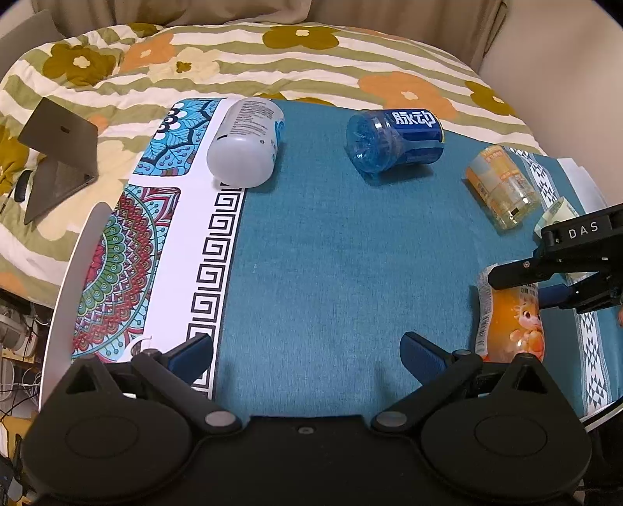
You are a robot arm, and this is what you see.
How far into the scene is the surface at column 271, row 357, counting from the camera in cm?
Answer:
19.5 centimeters
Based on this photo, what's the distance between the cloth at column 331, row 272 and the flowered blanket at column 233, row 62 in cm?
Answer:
75.1 centimeters
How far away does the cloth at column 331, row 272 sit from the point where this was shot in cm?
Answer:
23.0 centimeters
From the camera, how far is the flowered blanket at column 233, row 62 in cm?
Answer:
64.5 centimeters
